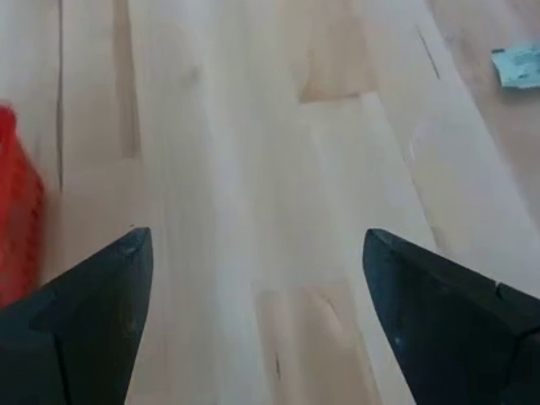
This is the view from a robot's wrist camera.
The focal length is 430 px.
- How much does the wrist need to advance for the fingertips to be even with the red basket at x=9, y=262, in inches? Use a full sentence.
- The forward offset of the red basket at x=9, y=262 from the gripper's fingertips along the gripper's axis is 2.0 inches.
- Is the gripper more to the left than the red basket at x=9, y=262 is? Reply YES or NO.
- NO.
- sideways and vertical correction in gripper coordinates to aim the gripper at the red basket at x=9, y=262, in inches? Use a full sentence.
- The alignment correction needed for the red basket at x=9, y=262 in the gripper frame is 3.7 inches to the left and 1.4 inches down.
